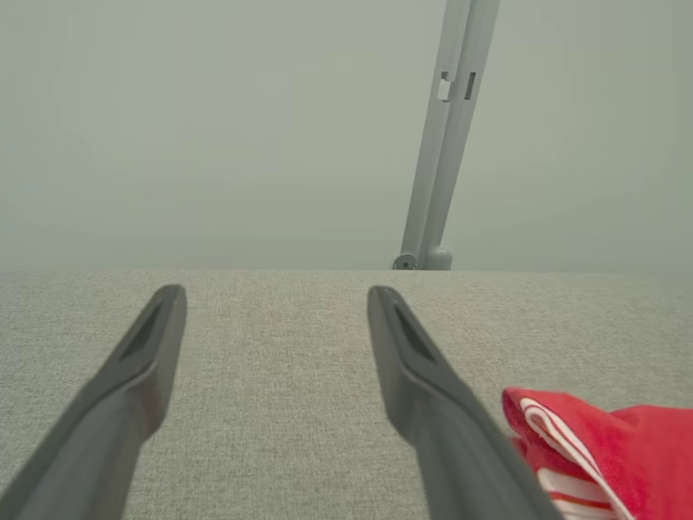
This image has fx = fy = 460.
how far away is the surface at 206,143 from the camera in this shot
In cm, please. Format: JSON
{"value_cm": 60.6}
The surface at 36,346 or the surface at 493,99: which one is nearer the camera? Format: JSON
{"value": "surface at 36,346"}
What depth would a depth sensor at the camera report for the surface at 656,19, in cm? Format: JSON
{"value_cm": 66.0}
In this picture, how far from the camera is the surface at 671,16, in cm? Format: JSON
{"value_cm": 66.2}
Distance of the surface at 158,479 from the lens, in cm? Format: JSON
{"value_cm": 19.4}
